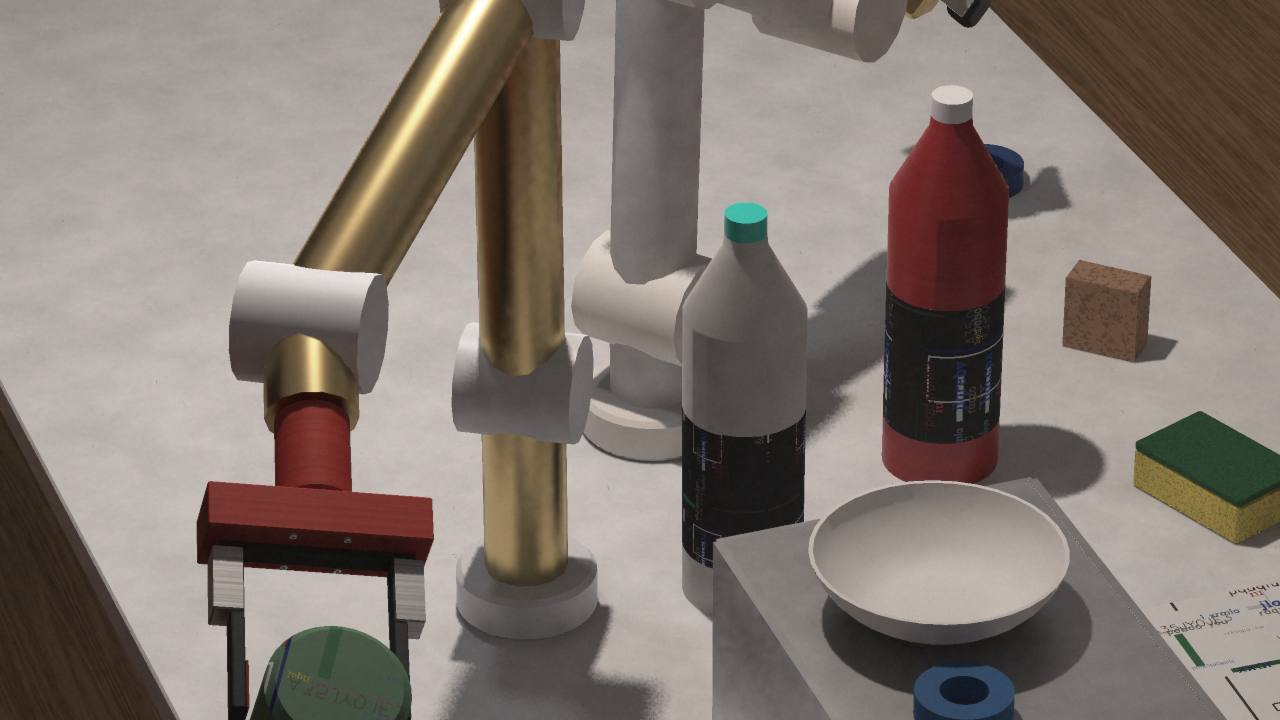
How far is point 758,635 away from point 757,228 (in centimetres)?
30.3

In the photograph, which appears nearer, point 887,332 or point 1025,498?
point 1025,498

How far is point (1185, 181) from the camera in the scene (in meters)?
5.284

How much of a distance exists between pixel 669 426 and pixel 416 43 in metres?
0.721

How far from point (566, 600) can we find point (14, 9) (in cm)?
110.9

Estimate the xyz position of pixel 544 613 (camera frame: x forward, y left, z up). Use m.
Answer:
(3.407, 0.068, -0.180)

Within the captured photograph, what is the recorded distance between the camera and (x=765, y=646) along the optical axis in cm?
317.2

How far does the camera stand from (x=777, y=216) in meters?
3.946

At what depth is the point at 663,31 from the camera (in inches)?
136.60

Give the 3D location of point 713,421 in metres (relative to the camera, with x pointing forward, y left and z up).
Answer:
(3.364, -0.052, -0.043)

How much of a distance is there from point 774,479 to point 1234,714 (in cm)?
36.2

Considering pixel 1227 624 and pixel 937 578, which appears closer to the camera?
pixel 937 578

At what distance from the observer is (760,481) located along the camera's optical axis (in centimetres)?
338.4

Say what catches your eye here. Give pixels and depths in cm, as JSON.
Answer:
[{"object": "sponge", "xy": [1211, 475], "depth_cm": 353.4}]

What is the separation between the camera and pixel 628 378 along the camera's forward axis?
3.617m

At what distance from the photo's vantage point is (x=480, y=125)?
3.144m

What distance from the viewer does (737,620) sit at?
10.570 ft

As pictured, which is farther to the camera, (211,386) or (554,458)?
(211,386)
